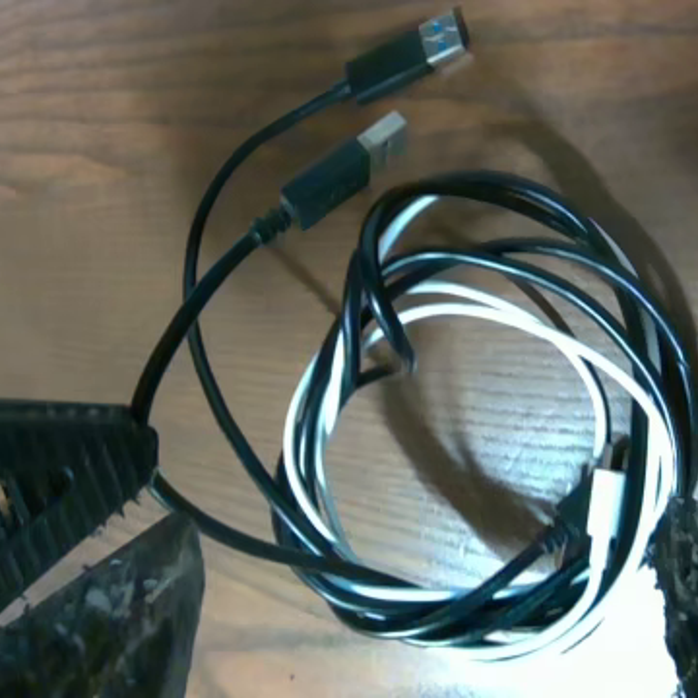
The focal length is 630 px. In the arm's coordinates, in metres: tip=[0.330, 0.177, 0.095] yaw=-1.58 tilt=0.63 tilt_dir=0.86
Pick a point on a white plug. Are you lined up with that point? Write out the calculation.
White plug: at (603, 508)
Going straight down, the gripper lands at: (587, 453)
Offset right in the picture ≈ 0.010 m
Offset up in the picture ≈ -0.010 m
Picture right, in the arm's axes = (cos(yaw), sin(yaw)) = (cos(-1.58), sin(-1.58)) = (-0.009, -1.000)
Picture up, in the arm's axes = (-sin(yaw), cos(yaw)) = (1.000, -0.009)
Move = offset right · picture right + offset up · picture up = 0.010 · (-0.009, -1.000) + (-0.010) · (1.000, -0.009) = (-0.010, -0.010) m
Target = tip + move = (0.330, 0.177) + (-0.010, -0.010) = (0.320, 0.167) m
Distance to move = √((-0.010)² + (-0.010)²) = 0.014 m
Lined up (within 0.02 m)? 0.014 < 0.02, so yes
